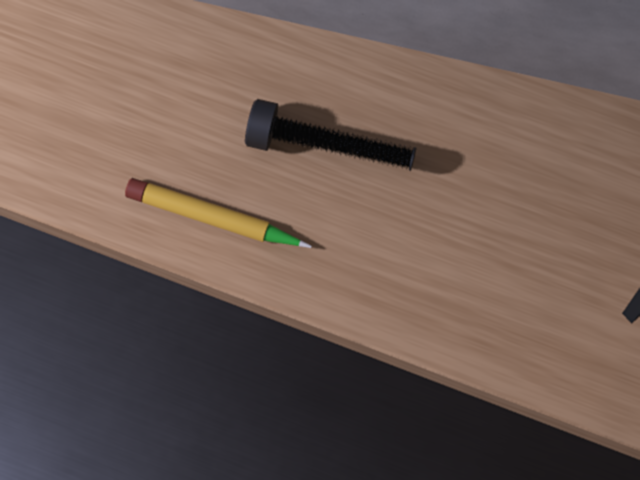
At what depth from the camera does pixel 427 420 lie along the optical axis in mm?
2004

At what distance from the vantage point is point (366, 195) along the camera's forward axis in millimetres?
1206

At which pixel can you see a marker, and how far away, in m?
(208, 213), 1.190 m

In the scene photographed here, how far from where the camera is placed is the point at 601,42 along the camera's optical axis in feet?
3.754

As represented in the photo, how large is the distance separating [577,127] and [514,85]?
4.8 cm

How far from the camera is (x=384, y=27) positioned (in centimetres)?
120.5

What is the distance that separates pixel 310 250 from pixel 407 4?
6.39 inches

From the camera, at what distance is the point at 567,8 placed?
1108 millimetres

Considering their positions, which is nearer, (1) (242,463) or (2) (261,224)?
(2) (261,224)

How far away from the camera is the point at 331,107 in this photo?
1220mm

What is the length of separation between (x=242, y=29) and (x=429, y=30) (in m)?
0.124

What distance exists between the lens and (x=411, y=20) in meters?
1.183

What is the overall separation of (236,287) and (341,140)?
4.36 inches

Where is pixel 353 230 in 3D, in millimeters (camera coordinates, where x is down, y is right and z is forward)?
(-6, 21, 1200)

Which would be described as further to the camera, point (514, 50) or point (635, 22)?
point (514, 50)

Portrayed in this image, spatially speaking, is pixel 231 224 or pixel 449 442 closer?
pixel 231 224

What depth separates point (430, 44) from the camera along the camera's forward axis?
3.983 ft

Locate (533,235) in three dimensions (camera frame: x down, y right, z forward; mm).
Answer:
(-3, 132, 1199)
